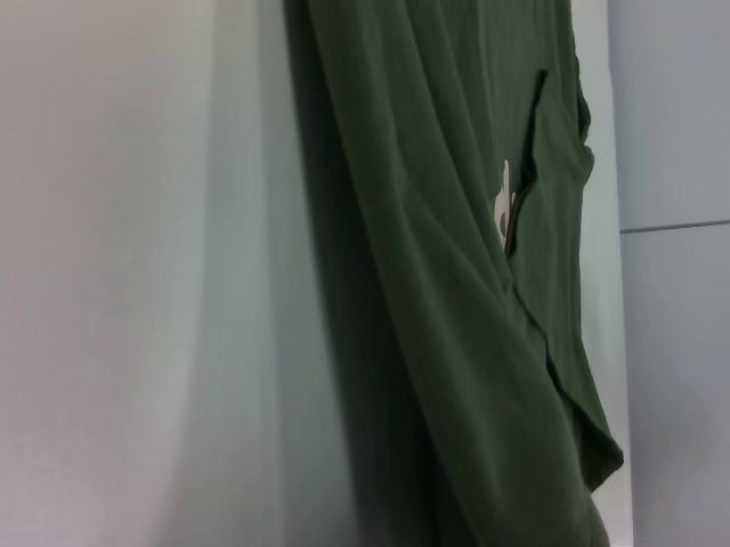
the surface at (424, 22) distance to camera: 24.0 cm
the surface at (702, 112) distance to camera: 86.7 cm
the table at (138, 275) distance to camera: 13.2 cm
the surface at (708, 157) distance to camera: 85.6 cm
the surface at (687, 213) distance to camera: 85.8 cm
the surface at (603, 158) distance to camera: 77.0 cm
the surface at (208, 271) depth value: 15.0 cm
